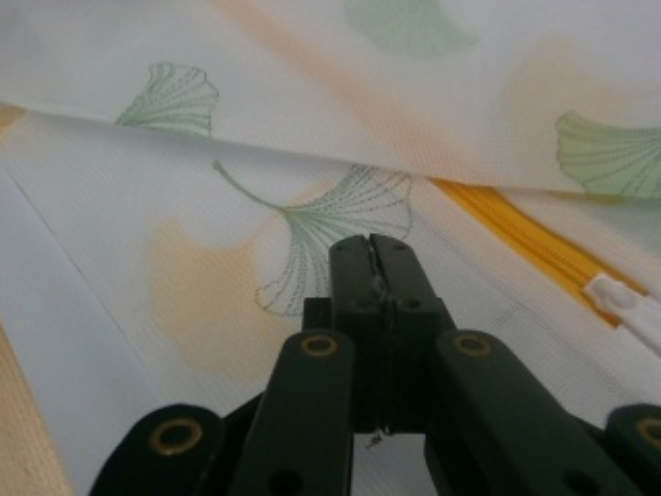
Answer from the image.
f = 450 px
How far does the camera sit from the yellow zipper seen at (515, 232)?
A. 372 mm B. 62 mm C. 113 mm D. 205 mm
C
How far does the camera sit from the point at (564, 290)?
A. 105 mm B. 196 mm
A
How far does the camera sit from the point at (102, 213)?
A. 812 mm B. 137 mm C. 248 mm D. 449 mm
B
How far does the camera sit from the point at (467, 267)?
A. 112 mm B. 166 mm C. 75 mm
A
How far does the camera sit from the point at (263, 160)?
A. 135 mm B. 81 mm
A
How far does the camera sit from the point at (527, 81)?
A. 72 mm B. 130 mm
B
